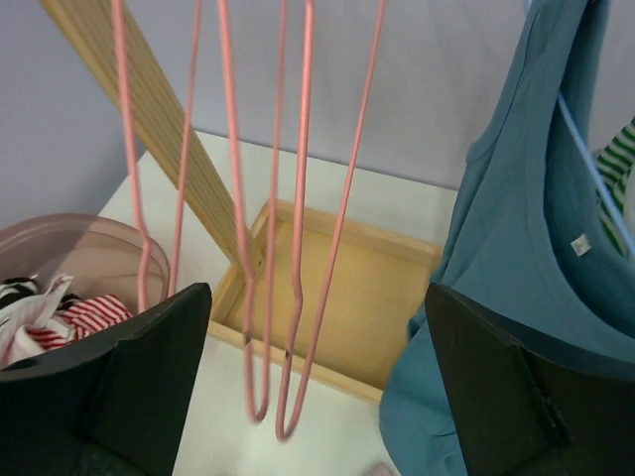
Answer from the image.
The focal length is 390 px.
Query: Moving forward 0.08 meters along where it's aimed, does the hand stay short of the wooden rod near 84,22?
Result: Yes
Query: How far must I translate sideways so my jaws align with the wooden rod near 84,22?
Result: It comes to 0.146 meters to the left.
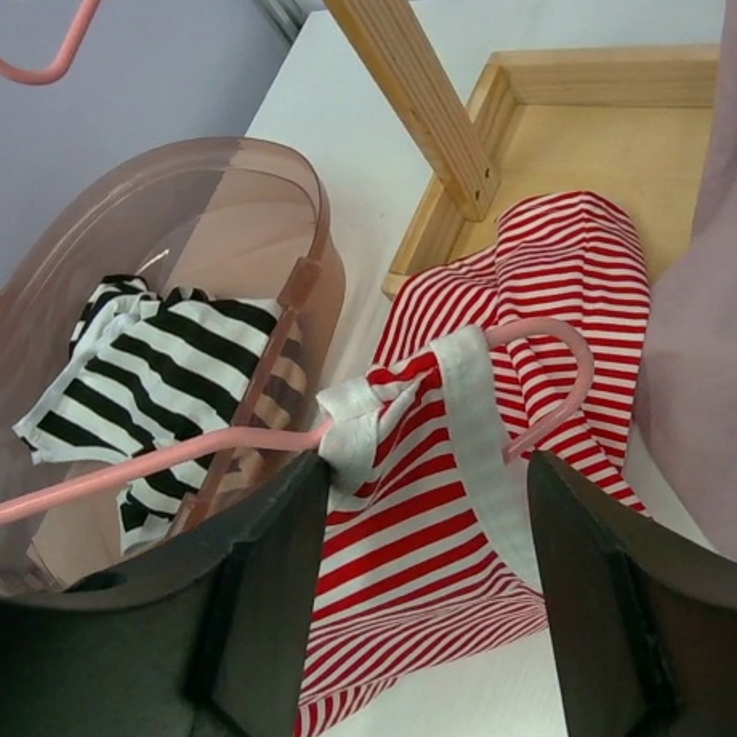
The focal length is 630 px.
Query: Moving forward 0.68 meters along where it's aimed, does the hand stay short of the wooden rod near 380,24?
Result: No
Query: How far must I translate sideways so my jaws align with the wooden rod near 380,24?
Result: It comes to 0.029 meters to the left.
